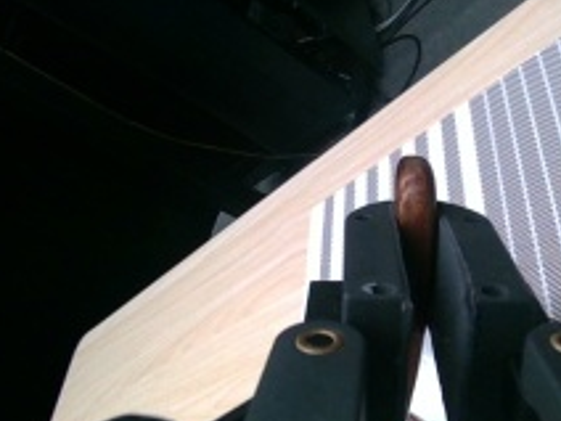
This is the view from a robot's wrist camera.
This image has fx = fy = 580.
the point at (160, 197) camera depth (m) = 1.62
front-most of the point at (527, 316), the point at (215, 96) = point at (527, 316)
farthest of the point at (43, 107) and the point at (342, 70) = point at (342, 70)
farther object (the point at (191, 345) | the point at (70, 258)) = point at (70, 258)
